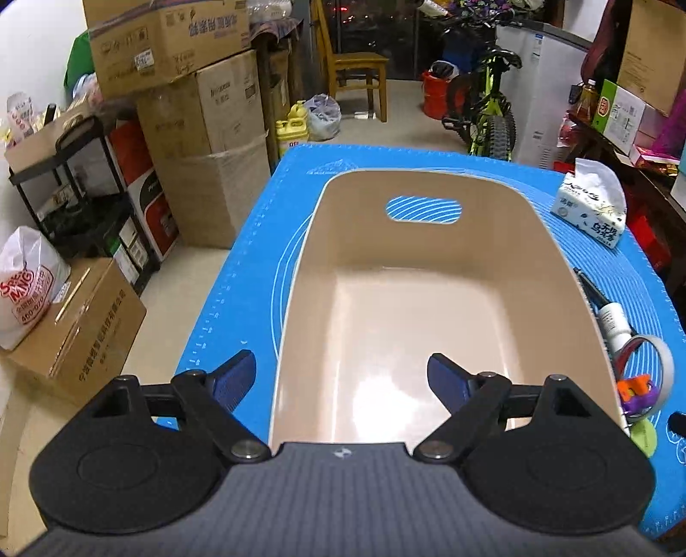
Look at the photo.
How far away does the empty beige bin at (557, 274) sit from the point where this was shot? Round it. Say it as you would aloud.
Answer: twenty-two centimetres
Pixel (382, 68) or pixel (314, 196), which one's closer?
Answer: pixel (314, 196)
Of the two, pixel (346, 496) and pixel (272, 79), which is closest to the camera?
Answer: pixel (346, 496)
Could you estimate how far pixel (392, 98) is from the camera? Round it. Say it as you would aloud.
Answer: two hundred twenty-seven centimetres
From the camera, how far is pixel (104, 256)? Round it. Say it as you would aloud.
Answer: seventy-five centimetres
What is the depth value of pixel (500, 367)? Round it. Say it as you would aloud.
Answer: twenty-seven centimetres
